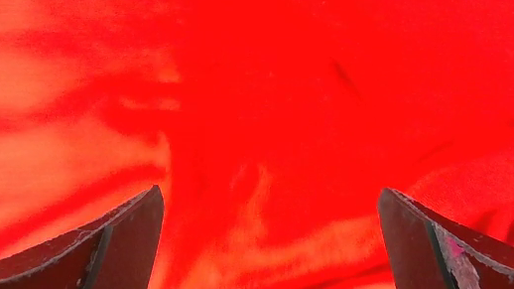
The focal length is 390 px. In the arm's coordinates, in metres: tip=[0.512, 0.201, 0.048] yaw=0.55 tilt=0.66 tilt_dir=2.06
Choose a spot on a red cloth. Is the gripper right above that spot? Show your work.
Red cloth: at (275, 63)
Going straight down, the gripper lands at: (267, 176)
Error right in the picture: about 0.003 m
Error up in the picture: about 0.050 m
Picture right, in the arm's axes = (cos(yaw), sin(yaw)) = (cos(0.55), sin(0.55)) = (0.853, 0.523)
Picture up, in the arm's axes = (-sin(yaw), cos(yaw)) = (-0.523, 0.853)
Move = error right * picture right + error up * picture up = 0.003 * (0.853, 0.523) + 0.050 * (-0.523, 0.853) = (-0.024, 0.044) m
New position = tip + move = (0.512, 0.201) + (-0.024, 0.044) = (0.488, 0.245) m
Length of the move = sqrt((-0.024)^2 + 0.044^2) = 0.050 m
Lined up (within 0.02 m)? 0.050 >= 0.02, so no
